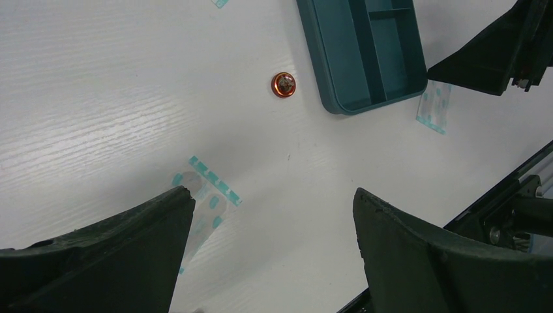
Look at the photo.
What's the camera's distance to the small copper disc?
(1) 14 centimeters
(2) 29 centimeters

2

